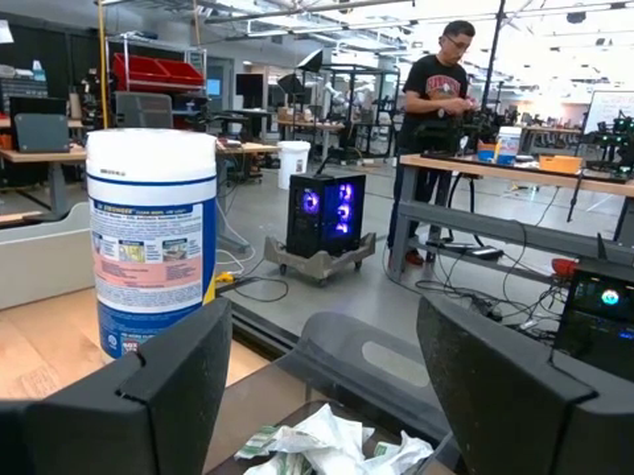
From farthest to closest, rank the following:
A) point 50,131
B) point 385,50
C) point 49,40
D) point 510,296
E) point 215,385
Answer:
point 385,50 > point 49,40 > point 510,296 > point 50,131 > point 215,385

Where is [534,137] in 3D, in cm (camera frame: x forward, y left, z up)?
(450.4, -216.3, 99.9)

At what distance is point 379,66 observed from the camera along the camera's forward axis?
5120mm

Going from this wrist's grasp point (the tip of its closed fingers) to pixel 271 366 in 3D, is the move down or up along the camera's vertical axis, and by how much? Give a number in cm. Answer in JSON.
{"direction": "down", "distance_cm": 8.0}

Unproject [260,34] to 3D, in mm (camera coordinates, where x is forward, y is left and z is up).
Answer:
(4830, 641, 2288)

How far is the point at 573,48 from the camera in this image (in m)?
4.655

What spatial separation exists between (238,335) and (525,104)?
509.3 cm

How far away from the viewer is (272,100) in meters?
4.933

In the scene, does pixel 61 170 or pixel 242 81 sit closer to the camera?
pixel 61 170

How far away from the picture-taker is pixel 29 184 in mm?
3594

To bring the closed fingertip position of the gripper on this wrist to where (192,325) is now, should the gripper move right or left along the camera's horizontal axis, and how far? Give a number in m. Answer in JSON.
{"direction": "left", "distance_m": 0.026}

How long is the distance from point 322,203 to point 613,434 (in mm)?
2302

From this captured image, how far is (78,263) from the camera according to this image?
0.515 meters

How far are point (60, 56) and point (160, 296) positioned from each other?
15.770 ft

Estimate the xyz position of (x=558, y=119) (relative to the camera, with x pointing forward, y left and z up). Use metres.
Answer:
(4.641, -2.467, 1.216)

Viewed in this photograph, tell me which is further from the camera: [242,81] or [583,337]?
[242,81]

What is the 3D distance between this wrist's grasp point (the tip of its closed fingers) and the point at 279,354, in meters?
0.321

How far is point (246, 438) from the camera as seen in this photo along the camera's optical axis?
32.1 cm

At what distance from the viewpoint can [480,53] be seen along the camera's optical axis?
4310 millimetres

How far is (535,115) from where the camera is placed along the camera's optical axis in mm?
4682

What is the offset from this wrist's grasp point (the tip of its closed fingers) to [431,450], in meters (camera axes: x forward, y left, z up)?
(0.197, -0.078, -0.130)

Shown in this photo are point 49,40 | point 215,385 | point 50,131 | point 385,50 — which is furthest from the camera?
point 385,50

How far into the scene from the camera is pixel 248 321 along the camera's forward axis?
1.499 ft

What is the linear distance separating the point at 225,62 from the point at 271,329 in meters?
5.012

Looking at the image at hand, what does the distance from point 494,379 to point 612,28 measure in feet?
18.648

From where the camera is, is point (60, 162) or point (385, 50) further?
point (385, 50)

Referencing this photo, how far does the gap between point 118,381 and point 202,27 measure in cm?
552.7
